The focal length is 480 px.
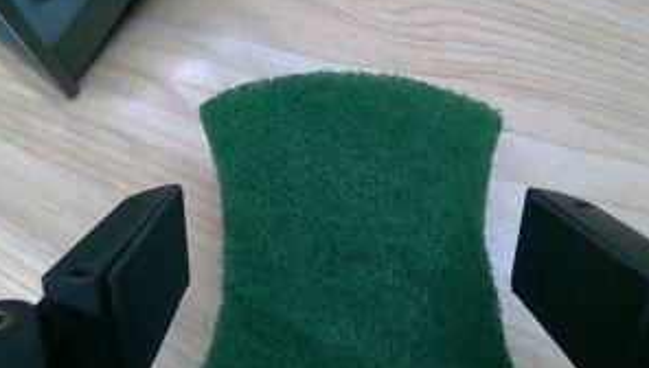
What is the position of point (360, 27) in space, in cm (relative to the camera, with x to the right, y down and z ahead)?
(1.2, -5.2, 15.9)

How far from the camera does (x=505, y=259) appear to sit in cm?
13.4

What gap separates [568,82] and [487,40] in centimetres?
2.9

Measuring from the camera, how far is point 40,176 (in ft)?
0.45

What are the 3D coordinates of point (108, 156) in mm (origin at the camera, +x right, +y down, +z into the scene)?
(-64, -8, 139)

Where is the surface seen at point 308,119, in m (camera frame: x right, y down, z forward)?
(-0.003, -0.013, 0.097)

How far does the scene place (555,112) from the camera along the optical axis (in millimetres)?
151

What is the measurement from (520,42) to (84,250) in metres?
0.15

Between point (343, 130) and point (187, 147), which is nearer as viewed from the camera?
point (343, 130)

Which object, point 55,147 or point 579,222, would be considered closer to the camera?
point 579,222

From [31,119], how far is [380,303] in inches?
4.80

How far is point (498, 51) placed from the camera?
15.8cm

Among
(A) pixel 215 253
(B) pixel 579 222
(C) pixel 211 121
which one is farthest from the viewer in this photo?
(A) pixel 215 253

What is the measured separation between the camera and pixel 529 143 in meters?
0.15

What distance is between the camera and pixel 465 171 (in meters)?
0.09

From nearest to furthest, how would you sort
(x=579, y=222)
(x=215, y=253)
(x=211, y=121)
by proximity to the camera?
1. (x=579, y=222)
2. (x=211, y=121)
3. (x=215, y=253)

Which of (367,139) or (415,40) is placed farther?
(415,40)

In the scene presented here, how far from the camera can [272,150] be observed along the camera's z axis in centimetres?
9.4

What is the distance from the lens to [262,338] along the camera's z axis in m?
0.08

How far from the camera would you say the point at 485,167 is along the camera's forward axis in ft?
0.32

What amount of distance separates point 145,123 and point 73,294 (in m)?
0.09

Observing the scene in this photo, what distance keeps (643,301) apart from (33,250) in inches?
5.48

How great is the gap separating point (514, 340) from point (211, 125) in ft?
0.31
